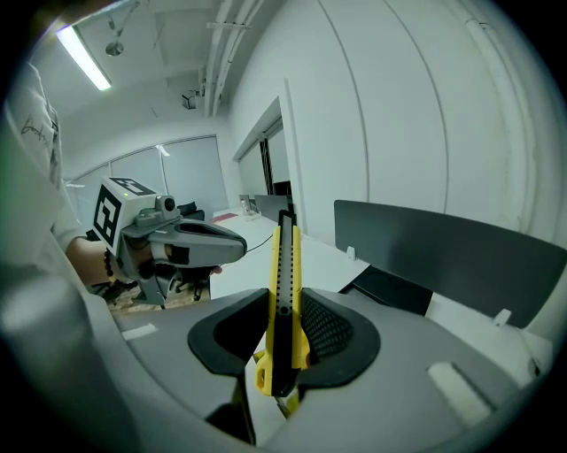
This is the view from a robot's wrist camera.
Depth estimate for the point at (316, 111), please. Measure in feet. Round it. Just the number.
2

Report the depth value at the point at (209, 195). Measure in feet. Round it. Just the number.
8

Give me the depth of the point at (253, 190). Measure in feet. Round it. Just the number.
7

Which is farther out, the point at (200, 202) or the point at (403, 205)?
point at (200, 202)

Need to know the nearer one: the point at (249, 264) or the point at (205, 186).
point at (249, 264)

